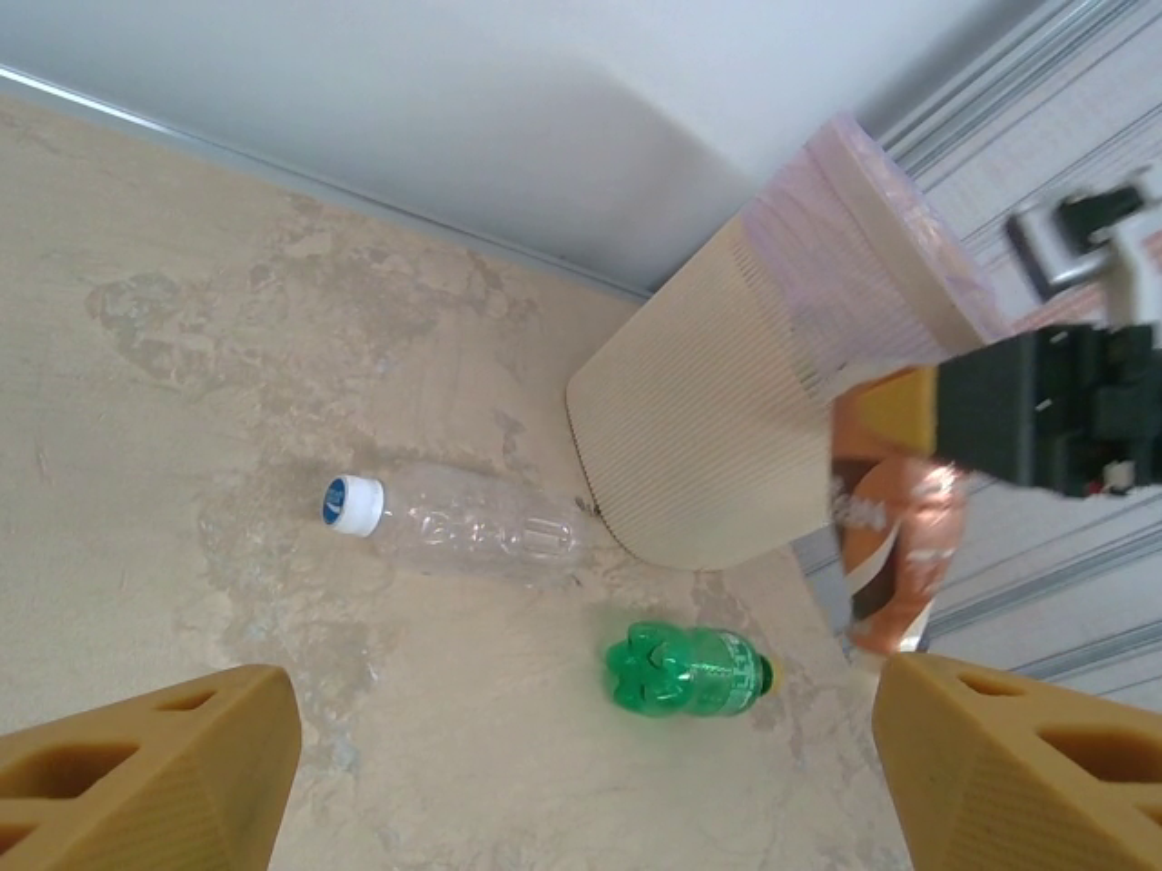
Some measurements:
camera frame: the location of the beige bin located at (837, 273) relative to the green bottle located at (703, 672), as left/right, up/down, forward/back distances? Use centimetres.
7.2 right, 25.5 up, 4.6 back
camera fixed. does the white cap located at (353, 503) move left or right to get centred horizontally?
right
Based on the photo, is the white cap located at (353, 503) too wide to grip with fingers that open to 2 centimetres? Return a boolean.
True
